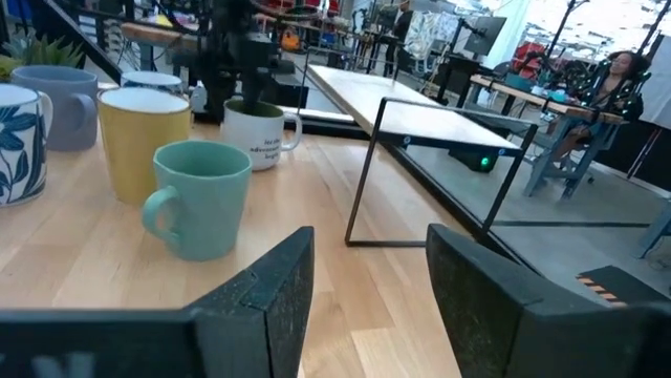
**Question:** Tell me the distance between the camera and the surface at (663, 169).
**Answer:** 403.3 cm

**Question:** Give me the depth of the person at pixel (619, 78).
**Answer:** 321.4 cm

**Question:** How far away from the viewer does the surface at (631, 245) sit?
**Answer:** 286.3 cm

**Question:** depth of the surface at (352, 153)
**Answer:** 67.4 cm

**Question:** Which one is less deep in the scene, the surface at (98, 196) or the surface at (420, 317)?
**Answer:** The surface at (420, 317)

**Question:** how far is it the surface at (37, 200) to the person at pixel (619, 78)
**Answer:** 430.6 cm

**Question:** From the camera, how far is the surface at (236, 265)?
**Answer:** 32.8 cm

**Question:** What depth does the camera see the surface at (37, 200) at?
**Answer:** 34.8 cm

